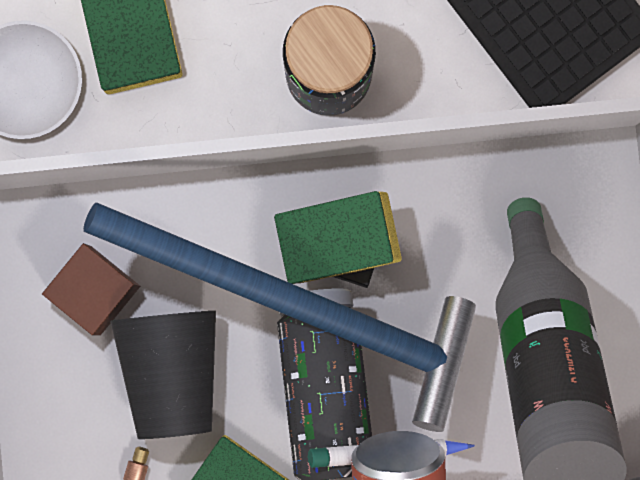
**Question:** Does the plug at <137, 465> lie beyond 3.3m of the camera?
**Answer:** Nope.

**Question:** is pixel <183, 219> more distant from the lens than the bottle at <554, 362>
**Answer:** Yep.

**Question:** Please report the distance between the lens and the jar at <329, 59>. Measure in meters. Leave out the unit.
**Answer:** 1.38

**Question:** What's the camera's distance to pixel <342, 175>? Measure in meters. Leave out the unit.
**Answer:** 1.51

**Question:** Need the farther of pixel <589, 477> and the bowl at <36, 79> from the camera.
**Answer:** bowl at <36, 79>

**Question:** Determine the distance from the bottle at <554, 362> to the bowl at <36, 79>. Measure in meters. Leave out the unit.
**Answer:** 0.53

**Question:** What distance separates pixel <367, 263> from the camera? Measure in meters. Leave out the unit.
**Answer:** 1.41

